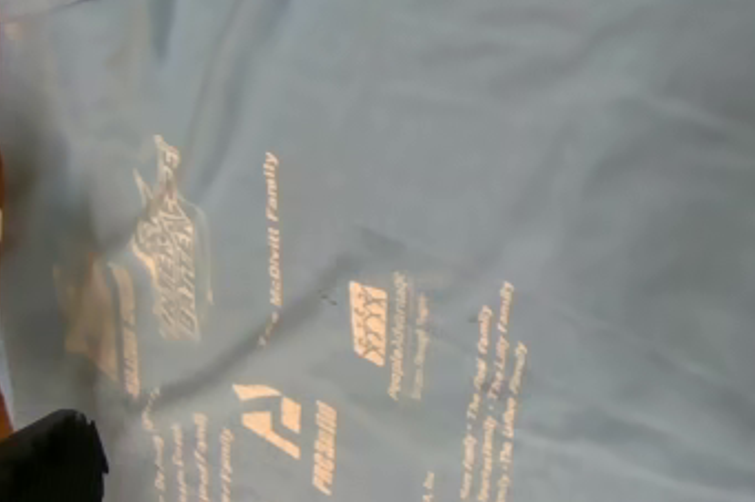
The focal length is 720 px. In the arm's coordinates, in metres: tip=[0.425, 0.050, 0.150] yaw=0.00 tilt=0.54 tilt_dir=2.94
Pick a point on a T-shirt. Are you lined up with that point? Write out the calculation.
T-shirt: at (510, 200)
Spot straight below the gripper: (697, 161)
Gap right in the image ≈ -0.063 m
Gap up in the image ≈ -0.025 m
Image right, in the arm's axes = (cos(yaw), sin(yaw)) = (cos(0.00), sin(0.00)) = (1.000, 0.000)
Image up, in the arm's axes = (-sin(yaw), cos(yaw)) = (0.000, 1.000)
Move = gap right × image right + gap up × image up = -0.063 × (1.000, 0.000) + (-0.025) × (0.000, 1.000) = (-0.063, -0.025) m
Target = tip + move = (0.425, 0.050) + (-0.063, -0.025) = (0.362, 0.025) m
Length of the move = √((-0.063)² + (-0.025)²) = 0.068 m
Lined up (within 0.02 m)? 0.068 ≥ 0.02, so no
